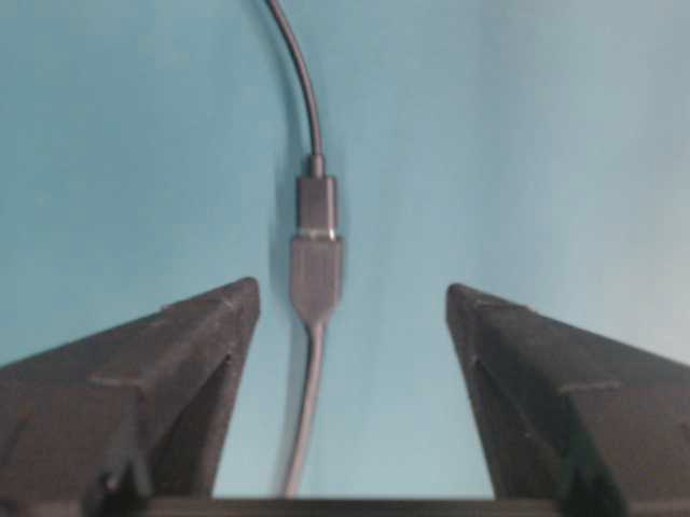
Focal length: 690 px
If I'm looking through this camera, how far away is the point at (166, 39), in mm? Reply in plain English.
The point at (166, 39) has a depth from the camera of 216 mm.
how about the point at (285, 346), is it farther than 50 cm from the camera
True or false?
False.
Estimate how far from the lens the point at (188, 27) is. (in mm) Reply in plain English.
The point at (188, 27) sits 216 mm from the camera.
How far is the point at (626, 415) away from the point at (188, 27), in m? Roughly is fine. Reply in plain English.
The distance separating the point at (626, 415) and the point at (188, 27) is roughly 0.18 m.
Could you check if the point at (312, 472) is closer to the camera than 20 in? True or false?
True.
